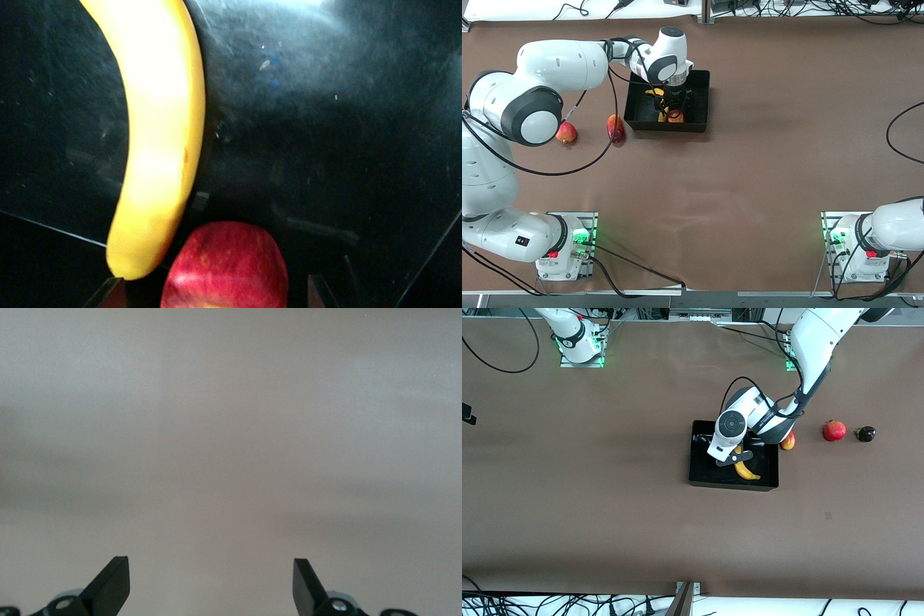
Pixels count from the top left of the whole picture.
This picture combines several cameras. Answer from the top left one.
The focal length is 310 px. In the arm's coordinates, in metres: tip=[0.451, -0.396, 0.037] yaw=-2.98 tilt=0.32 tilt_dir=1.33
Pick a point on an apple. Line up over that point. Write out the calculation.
Apple: pixel (224, 286)
Where the gripper would land: (218, 283)
Gap right in the picture ≈ 0.007 m
Gap up in the picture ≈ 0.015 m
Picture right, in the arm's axes = (cos(yaw), sin(yaw)) = (cos(-2.98), sin(-2.98)) = (-0.987, -0.161)
Picture up, in the arm's axes = (-sin(yaw), cos(yaw)) = (0.161, -0.987)
Move = gap right × picture right + gap up × picture up = 0.007 × (-0.987, -0.161) + 0.015 × (0.161, -0.987) = (-0.004, -0.016) m
Target = tip + move = (0.451, -0.396) + (-0.004, -0.016) = (0.447, -0.412) m
Distance to move = √((-0.004)² + (-0.016)²) = 0.016 m
Lined up already (within 0.02 m)? 0.016 < 0.02, so yes
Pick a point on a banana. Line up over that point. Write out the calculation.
Banana: pixel (160, 130)
Where the gripper would land: (218, 283)
Gap right in the picture ≈ -0.025 m
Gap up in the picture ≈ 0.081 m
Picture right, in the arm's axes = (cos(yaw), sin(yaw)) = (cos(-2.98), sin(-2.98)) = (-0.987, -0.161)
Picture up, in the arm's axes = (-sin(yaw), cos(yaw)) = (0.161, -0.987)
Move = gap right × picture right + gap up × picture up = -0.025 × (-0.987, -0.161) + 0.081 × (0.161, -0.987) = (0.038, -0.076) m
Target = tip + move = (0.451, -0.396) + (0.038, -0.076) = (0.489, -0.472) m
Distance to move = √(0.038² + (-0.076)²) = 0.085 m
Lined up already (within 0.02 m)? 0.085 ≥ 0.02, so no
